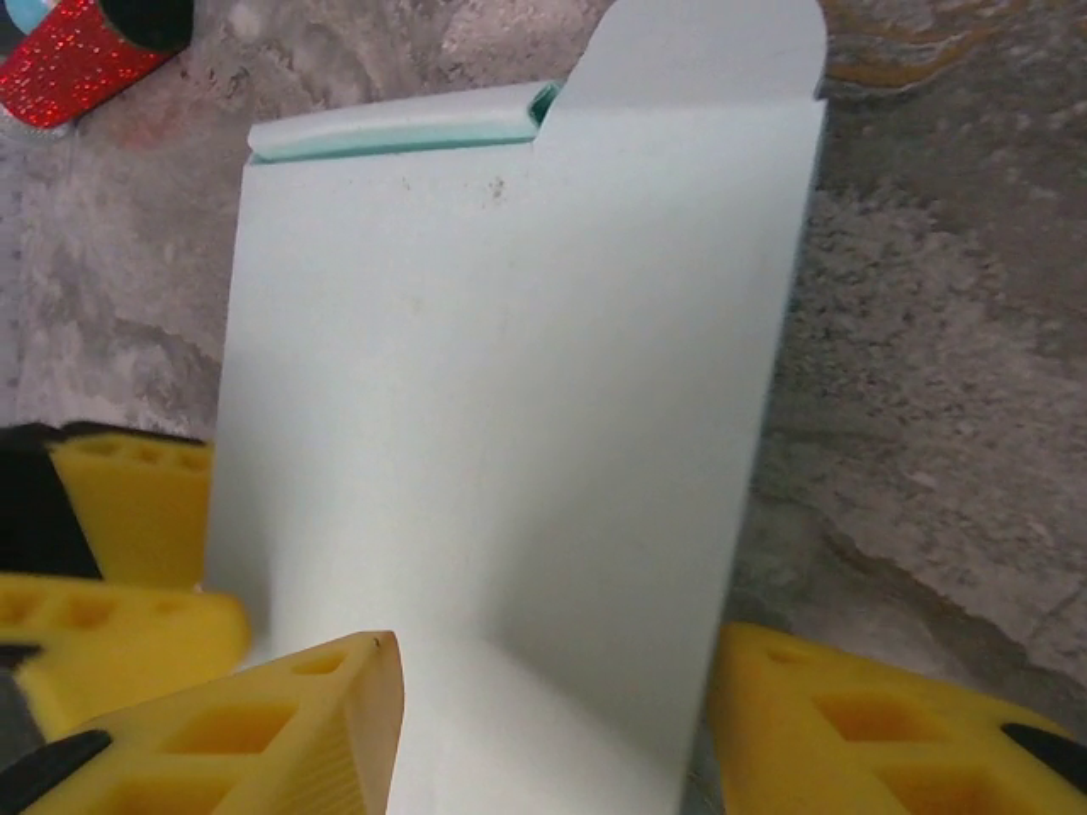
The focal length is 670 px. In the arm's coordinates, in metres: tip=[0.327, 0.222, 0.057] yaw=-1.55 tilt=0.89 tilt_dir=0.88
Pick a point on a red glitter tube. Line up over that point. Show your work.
Red glitter tube: at (92, 50)
Where the gripper would land: (561, 656)
Error right in the image ~ -0.278 m
Error up in the image ~ 0.224 m
Image right, in the arm's axes = (cos(yaw), sin(yaw)) = (cos(-1.55), sin(-1.55)) = (0.021, -1.000)
Image up, in the arm's axes = (-sin(yaw), cos(yaw)) = (1.000, 0.021)
Move = error right * image right + error up * image up = -0.278 * (0.021, -1.000) + 0.224 * (1.000, 0.021) = (0.218, 0.283) m
Goal = tip + move = (0.327, 0.222) + (0.218, 0.283) = (0.545, 0.505) m
Distance to move = sqrt(0.218**2 + 0.283**2) = 0.357 m
Lined up already (within 0.02 m)? 0.357 >= 0.02, so no
